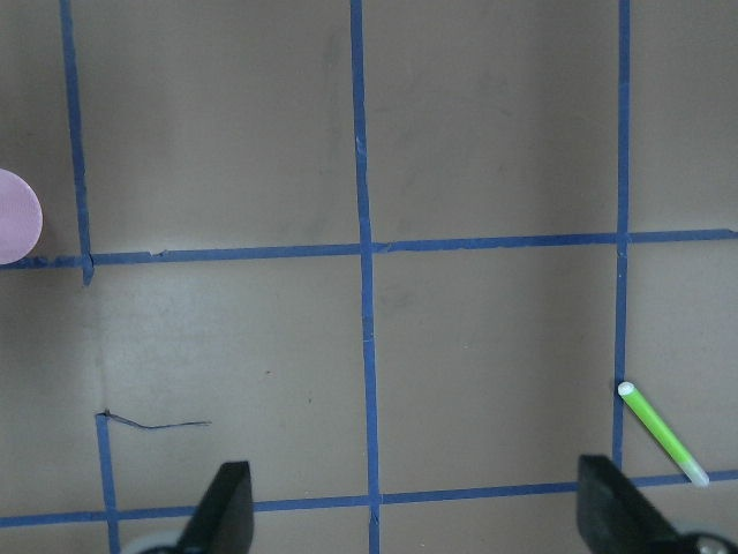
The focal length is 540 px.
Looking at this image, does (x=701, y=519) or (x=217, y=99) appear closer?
(x=217, y=99)

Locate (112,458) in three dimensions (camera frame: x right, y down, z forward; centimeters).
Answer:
(-23.9, 16.8, 49.4)

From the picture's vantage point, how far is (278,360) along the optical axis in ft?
1.615

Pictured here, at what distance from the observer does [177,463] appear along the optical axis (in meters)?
0.498

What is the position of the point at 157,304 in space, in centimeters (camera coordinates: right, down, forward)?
(-19.1, 2.4, 47.9)

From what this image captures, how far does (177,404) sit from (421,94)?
14.01 inches

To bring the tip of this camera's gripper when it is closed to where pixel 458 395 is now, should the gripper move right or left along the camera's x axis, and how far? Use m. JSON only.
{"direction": "right", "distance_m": 0.070}

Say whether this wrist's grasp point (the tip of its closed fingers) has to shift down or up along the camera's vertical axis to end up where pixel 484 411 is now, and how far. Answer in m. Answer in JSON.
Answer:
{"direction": "down", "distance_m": 0.070}

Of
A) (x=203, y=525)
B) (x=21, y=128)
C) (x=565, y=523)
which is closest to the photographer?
(x=203, y=525)

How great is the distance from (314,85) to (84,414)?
0.361 metres

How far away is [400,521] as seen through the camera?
518 millimetres

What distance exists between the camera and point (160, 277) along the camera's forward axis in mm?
477

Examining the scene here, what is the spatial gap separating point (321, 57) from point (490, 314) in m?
0.274

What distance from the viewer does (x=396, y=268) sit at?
1.602ft

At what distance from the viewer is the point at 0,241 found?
461 mm

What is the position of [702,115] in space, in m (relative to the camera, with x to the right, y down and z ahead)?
(0.303, -0.147, 0.488)

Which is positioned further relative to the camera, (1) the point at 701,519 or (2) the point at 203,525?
(1) the point at 701,519

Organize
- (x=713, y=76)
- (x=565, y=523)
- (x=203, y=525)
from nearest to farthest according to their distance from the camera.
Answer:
(x=203, y=525) < (x=713, y=76) < (x=565, y=523)

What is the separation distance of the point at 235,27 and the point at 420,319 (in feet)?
0.986

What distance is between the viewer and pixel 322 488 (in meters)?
0.510

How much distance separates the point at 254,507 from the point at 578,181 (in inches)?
16.84

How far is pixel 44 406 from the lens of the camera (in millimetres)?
485

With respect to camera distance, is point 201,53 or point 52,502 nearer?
point 201,53

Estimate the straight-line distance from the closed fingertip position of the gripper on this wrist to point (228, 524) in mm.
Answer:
58

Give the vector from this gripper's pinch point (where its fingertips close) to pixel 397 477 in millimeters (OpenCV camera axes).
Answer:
(13, 133, 352)

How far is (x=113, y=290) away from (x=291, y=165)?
192 millimetres

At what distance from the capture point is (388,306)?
0.492 metres
